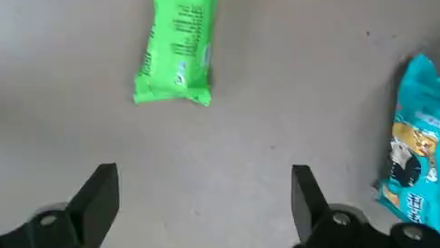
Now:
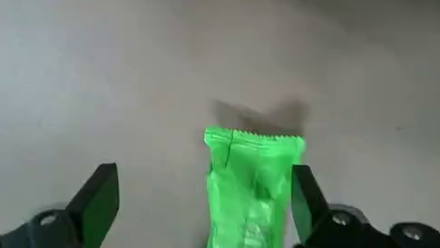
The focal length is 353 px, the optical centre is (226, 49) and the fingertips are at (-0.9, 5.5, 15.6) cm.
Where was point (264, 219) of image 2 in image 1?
out of view
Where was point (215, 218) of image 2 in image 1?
out of view
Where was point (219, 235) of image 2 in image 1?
[159, 11]
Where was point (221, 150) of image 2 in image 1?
out of view
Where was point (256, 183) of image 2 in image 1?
out of view
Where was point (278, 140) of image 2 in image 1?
out of view
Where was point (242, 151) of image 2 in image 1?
out of view
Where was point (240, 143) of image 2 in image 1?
out of view
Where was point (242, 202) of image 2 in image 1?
out of view
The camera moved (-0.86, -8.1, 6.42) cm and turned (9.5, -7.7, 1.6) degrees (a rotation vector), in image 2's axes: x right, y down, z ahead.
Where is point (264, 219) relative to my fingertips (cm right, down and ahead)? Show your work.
In image 1: out of view, so can't triangulate
Estimated depth ~ 18.0 cm
Right of the camera = (x - centre x) * depth / focal length = (264 - 226) * 18.0 / 353 = 1.9 cm
Down from the camera = (y - centre y) * depth / focal length = (219 - 49) * 18.0 / 353 = 8.7 cm
Offset = (right, down, depth) - fingertips = (1.9, 8.7, 18.0) - (-0.9, 5.5, 15.6) = (2.8, 3.2, 2.4) cm
Would closing now pinch that exact spot? no
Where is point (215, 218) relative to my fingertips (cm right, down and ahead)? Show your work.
In image 1: out of view, so can't triangulate
Estimated depth ~ 18.7 cm
Right of the camera = (x - centre x) * depth / focal length = (215 - 226) * 18.7 / 353 = -0.6 cm
Down from the camera = (y - centre y) * depth / focal length = (218 - 49) * 18.7 / 353 = 9.0 cm
Offset = (right, down, depth) - fingertips = (-0.6, 9.0, 18.7) - (-0.9, 5.5, 15.6) = (0.3, 3.5, 3.1) cm
Would closing now pinch that exact spot? no
